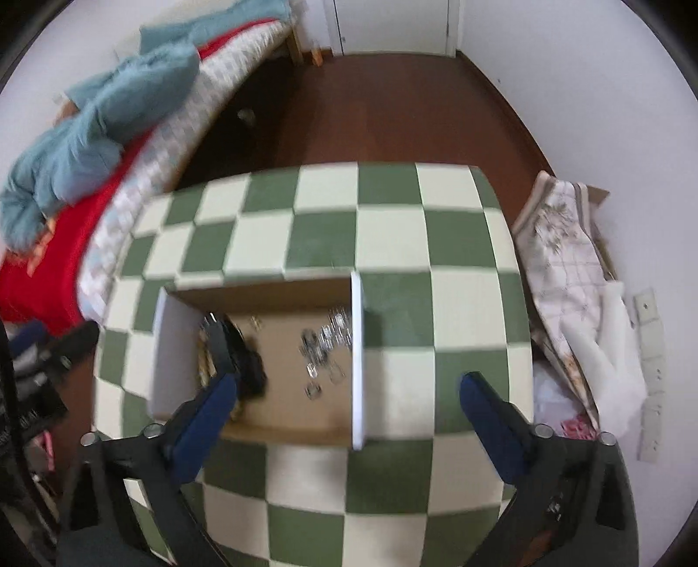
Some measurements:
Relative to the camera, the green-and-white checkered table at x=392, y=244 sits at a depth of 28 centimetres.
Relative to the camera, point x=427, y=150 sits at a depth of 93 centimetres.
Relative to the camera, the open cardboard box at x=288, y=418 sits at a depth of 23 centimetres.
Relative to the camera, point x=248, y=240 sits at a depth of 30 centimetres.
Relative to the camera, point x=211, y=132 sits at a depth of 116 centimetres.
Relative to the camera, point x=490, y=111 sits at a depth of 102 centimetres.
